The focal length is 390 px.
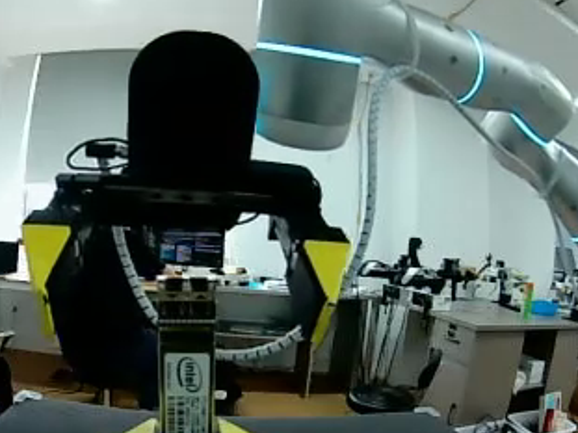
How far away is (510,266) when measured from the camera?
9.706ft

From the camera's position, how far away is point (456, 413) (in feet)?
5.334

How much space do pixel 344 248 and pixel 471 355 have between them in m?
1.842

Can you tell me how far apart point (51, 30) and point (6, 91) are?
754 millimetres

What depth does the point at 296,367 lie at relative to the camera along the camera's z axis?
9.155ft

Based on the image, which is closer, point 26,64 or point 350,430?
point 350,430

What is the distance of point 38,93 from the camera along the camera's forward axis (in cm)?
263.0

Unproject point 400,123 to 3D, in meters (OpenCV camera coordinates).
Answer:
(0.977, -0.799, 3.202)

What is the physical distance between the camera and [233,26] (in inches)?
101.80

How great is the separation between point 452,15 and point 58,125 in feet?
9.605

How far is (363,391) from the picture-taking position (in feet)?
5.349

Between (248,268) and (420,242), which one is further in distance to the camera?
(248,268)

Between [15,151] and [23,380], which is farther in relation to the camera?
[15,151]

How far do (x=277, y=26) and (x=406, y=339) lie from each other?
2.220m

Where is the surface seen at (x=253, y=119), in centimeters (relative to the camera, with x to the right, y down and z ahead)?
(-1.7, -5.1, 20.3)

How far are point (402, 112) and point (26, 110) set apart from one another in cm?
310.4

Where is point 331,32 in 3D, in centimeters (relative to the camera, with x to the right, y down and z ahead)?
(4.4, -15.6, 30.9)

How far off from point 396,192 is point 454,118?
91.3cm

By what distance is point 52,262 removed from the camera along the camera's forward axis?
114mm

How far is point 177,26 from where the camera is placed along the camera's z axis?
2.535 meters

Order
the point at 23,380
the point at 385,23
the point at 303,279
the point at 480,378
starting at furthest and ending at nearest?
1. the point at 23,380
2. the point at 480,378
3. the point at 385,23
4. the point at 303,279

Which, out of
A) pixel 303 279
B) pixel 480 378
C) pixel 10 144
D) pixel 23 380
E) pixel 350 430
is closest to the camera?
pixel 303 279

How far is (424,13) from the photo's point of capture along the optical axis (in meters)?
0.363
